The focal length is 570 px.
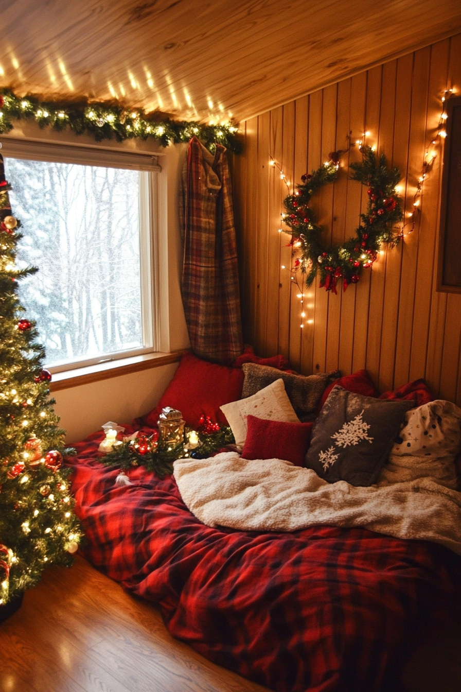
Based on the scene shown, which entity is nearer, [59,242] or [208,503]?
[208,503]

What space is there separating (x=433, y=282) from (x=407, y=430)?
0.78 m

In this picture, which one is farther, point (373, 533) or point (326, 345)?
point (326, 345)

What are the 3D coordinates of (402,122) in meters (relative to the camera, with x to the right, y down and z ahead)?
(0.88, -1.15, 2.92)

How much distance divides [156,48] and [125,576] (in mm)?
2241

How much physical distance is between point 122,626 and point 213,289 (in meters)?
2.06

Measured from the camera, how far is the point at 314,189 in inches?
130

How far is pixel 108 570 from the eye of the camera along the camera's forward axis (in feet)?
8.19

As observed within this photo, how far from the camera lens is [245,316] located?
3.88 metres

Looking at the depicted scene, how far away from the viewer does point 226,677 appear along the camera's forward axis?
6.49ft

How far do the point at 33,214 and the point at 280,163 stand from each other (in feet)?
4.91

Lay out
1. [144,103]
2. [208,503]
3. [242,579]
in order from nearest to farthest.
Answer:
[242,579]
[208,503]
[144,103]

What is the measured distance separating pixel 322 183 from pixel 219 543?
2060mm

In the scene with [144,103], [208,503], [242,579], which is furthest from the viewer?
[144,103]

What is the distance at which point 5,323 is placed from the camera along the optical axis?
2143 millimetres

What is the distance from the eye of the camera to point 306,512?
2.38 metres

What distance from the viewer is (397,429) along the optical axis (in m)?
2.74

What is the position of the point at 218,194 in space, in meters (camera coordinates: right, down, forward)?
(-0.07, -0.96, 3.62)

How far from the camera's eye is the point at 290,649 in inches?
74.4

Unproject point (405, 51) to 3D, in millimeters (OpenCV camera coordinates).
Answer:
(872, -1464, 2828)

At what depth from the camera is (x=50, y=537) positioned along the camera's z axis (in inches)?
93.7

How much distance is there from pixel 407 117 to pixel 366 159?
0.29 metres

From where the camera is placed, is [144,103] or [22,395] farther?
[144,103]
